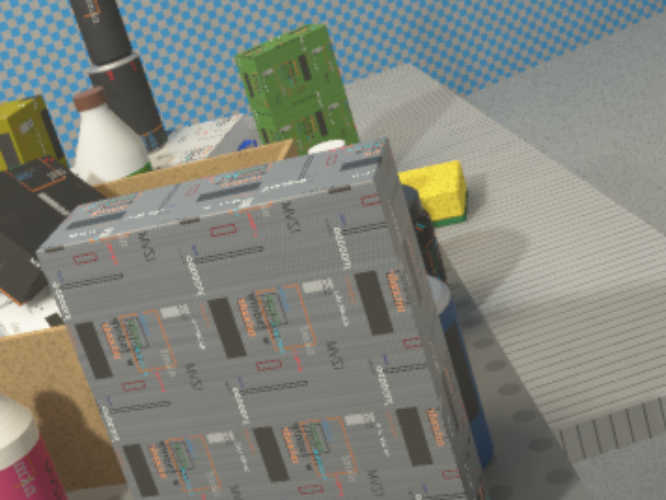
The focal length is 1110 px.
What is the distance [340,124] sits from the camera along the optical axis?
1.091 meters

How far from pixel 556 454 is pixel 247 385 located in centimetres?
20.2

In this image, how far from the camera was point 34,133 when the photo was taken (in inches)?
40.03

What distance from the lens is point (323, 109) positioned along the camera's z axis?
3.535ft

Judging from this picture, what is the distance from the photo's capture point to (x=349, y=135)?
1.100 m

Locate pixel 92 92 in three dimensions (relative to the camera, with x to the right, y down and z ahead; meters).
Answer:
(-0.219, -0.144, 0.989)

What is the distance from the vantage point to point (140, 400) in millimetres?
567

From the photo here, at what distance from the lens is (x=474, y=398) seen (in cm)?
64.3

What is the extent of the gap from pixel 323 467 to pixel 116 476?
0.749 feet

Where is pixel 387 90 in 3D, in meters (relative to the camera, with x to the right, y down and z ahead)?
(0.071, -0.209, 1.460)

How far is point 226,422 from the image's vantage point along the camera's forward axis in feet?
1.850

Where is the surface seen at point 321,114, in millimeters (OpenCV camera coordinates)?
(-11, -131, 1077)

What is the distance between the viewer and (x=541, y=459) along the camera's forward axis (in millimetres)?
653

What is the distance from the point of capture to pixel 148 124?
132.3 cm
